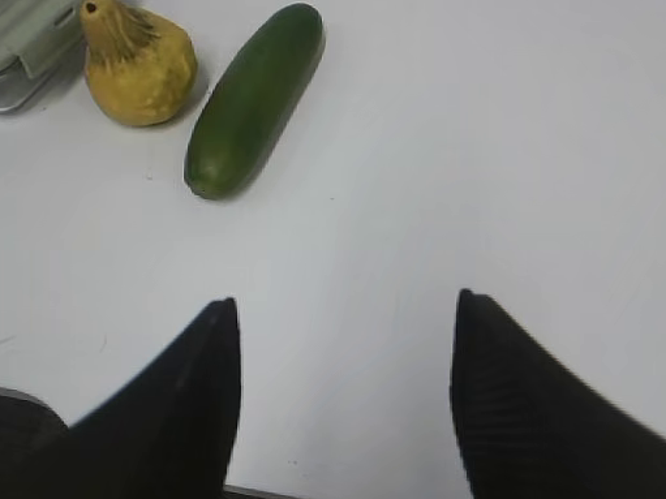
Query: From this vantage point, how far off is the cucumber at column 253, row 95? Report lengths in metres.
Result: The camera is 0.402 m from the cucumber at column 253, row 95.
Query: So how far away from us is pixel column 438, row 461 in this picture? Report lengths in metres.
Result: Roughly 0.336 m.
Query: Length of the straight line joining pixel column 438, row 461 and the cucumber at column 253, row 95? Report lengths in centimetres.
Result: About 24.1 cm apart.
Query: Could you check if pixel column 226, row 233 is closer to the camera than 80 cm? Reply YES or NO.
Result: YES
